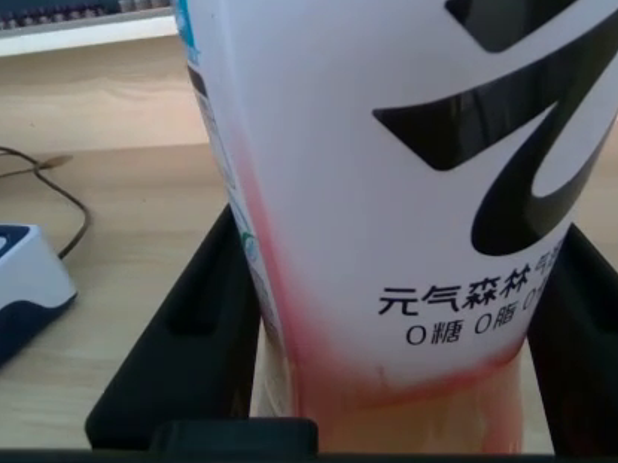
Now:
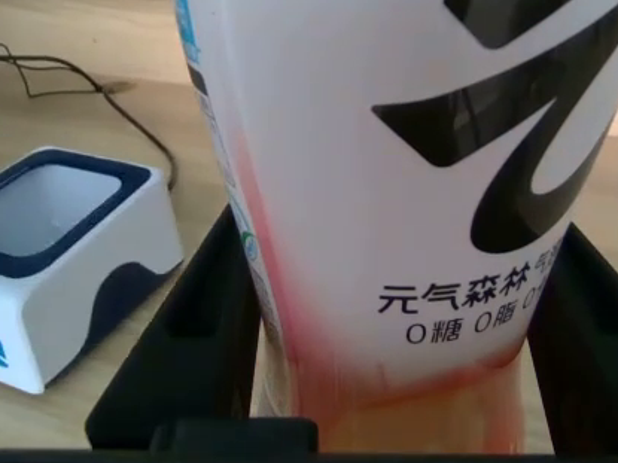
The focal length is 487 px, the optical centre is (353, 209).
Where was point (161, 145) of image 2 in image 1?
[81, 205]
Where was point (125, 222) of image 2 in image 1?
[8, 269]
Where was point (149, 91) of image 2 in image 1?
[82, 160]
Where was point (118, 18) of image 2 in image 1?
[45, 103]
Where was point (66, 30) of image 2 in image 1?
[5, 121]
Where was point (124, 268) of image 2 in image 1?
[12, 306]
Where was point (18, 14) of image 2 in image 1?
out of view
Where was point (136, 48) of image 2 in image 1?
[66, 126]
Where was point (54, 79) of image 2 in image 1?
out of view
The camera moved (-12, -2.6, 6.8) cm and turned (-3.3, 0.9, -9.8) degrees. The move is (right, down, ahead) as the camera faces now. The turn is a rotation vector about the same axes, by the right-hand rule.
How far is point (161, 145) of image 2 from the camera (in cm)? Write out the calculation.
In image 1: (81, 205)
Lens distortion: small
With the camera's turn undone = (81, 205) rotated by (3.3, -0.9, 9.8) degrees = (77, 129)
Disparity in x = 77 − 161 = -84 px
Pixels from centre = 77 − 353 = -276 px
Depth = (focal length × move right − pixels from centre × move ahead) ÷ disparity = (487 × (-12) − (-276) × 6.8) ÷ (-84) = (-5844 − (-1876.8)) ÷ (-84) = -3967.2 ÷ (-84) = 47.2 cm
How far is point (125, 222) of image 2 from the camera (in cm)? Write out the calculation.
In image 1: (8, 269)
Lens distortion: small
With the camera's turn undone = (8, 269) rotated by (3.3, -0.9, 9.8) degrees = (-6, 181)
Disparity in x = -6 − 125 = -131 px
Pixels from centre = -6 − 353 = -359 px
Depth = (focal length × move right − pixels from centre × move ahead) ÷ disparity = (487 × (-12) − (-359) × 6.8) ÷ (-131) = (-5844 − (-2441.2)) ÷ (-131) = -3402.8 ÷ (-131) = 26.0 cm
